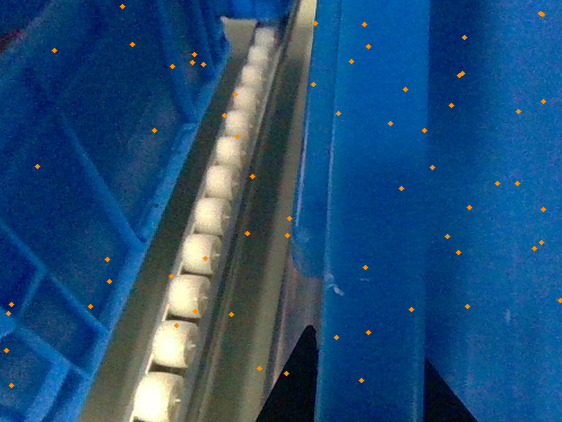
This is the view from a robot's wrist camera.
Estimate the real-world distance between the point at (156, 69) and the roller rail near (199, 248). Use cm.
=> 13.4 cm
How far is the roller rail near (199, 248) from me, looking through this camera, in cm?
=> Roughly 34.4 cm.
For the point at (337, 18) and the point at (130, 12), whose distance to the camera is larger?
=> Farther: the point at (130, 12)
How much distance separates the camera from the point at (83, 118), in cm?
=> 25.8 cm or so.
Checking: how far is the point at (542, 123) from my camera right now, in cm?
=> Approximately 23.6 cm.
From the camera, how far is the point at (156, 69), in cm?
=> Its depth is about 34.6 cm.
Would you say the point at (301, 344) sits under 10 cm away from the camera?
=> Yes
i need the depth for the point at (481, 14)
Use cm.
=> Approximately 25.7 cm.
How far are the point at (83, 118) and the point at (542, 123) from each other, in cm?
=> Looks like 24.4 cm.
